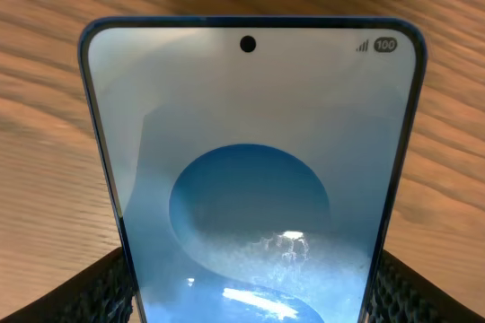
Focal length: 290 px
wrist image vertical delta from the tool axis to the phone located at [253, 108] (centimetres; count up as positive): 5.3
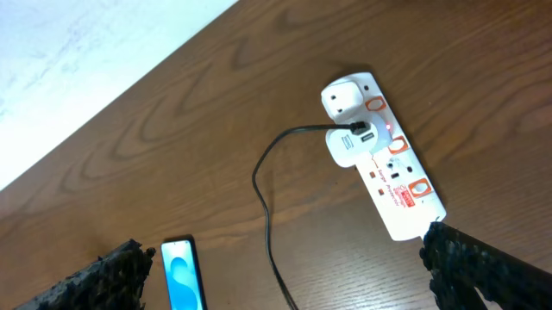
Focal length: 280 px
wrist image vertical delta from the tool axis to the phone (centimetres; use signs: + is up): -31.8
